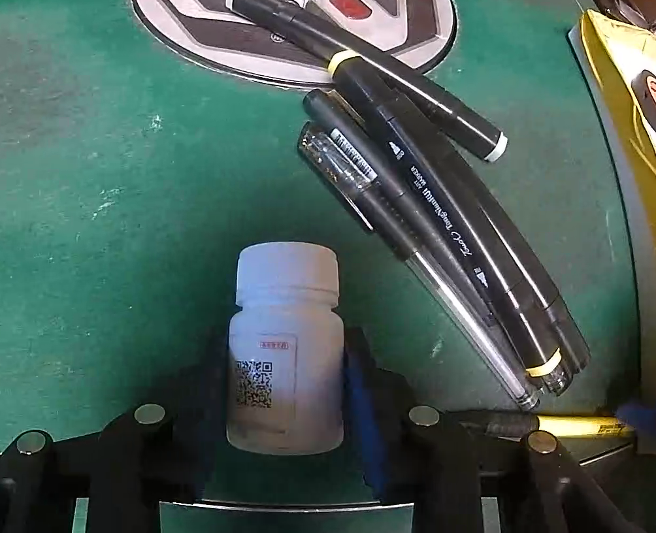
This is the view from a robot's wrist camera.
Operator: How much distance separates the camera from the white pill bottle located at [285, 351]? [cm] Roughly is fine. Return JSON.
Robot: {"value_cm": 10}
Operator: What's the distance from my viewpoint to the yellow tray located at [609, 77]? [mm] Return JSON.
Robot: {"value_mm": 192}
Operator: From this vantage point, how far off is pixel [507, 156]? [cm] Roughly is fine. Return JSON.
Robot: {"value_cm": 18}
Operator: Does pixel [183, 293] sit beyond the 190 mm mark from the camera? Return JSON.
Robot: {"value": false}
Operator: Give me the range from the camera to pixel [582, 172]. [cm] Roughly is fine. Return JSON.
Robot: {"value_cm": 19}
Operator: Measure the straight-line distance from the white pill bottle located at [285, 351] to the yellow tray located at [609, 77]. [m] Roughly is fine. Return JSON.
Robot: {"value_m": 0.26}
